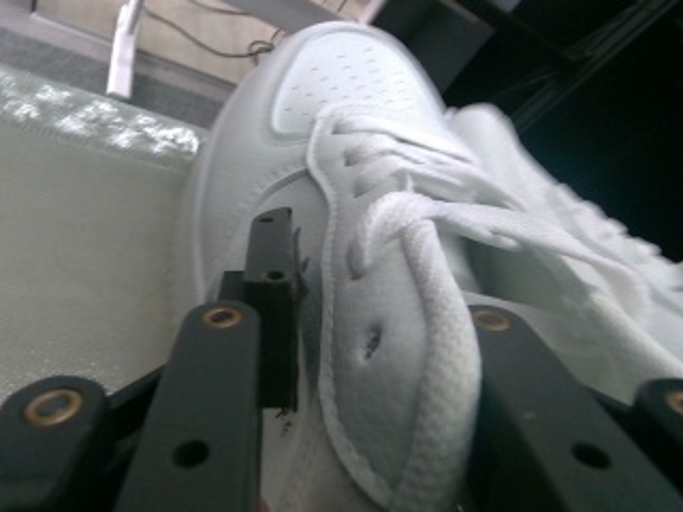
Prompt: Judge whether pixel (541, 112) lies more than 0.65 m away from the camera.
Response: yes

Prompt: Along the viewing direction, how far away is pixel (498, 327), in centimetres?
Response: approx. 8 cm

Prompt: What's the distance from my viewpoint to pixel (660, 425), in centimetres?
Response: approx. 6 cm

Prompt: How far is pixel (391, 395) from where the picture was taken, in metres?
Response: approx. 0.07 m

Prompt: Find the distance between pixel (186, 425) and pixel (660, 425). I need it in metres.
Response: approx. 0.06 m

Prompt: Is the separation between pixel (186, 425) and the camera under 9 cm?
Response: yes

